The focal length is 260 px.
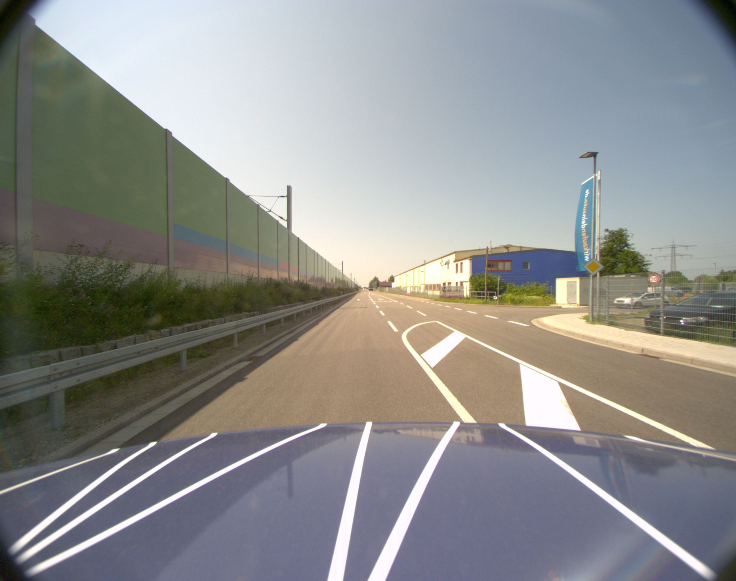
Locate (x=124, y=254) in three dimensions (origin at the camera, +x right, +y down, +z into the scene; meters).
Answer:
(-6.75, -1.08, 7.12)

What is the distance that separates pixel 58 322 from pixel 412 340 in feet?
26.2

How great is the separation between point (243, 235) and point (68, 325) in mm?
9969

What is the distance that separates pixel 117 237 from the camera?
6922 millimetres

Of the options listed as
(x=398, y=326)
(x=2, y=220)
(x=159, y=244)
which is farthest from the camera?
(x=398, y=326)

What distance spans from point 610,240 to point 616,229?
1433mm

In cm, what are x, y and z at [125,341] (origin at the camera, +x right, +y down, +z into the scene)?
(-523, 104, 554)

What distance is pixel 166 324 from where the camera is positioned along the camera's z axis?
6.99 m

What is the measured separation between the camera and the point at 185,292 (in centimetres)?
768

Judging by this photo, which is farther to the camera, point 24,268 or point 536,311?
point 536,311

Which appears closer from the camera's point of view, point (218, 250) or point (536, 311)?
point (218, 250)

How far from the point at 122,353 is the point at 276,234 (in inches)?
607

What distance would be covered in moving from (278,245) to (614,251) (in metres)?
41.8

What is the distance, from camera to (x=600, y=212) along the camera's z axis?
529 inches

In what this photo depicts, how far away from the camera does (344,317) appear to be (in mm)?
15882

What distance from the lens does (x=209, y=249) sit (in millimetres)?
10952

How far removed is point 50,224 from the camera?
5.44m

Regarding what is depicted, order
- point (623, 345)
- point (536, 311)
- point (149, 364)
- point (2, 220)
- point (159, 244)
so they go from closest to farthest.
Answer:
point (149, 364), point (2, 220), point (623, 345), point (159, 244), point (536, 311)

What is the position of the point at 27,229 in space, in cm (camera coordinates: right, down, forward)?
(-670, -124, 507)

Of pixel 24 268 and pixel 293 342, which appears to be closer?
pixel 24 268

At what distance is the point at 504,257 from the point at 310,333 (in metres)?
36.7

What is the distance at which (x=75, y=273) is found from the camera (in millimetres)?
5409

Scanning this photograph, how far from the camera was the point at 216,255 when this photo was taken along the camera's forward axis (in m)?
11.5
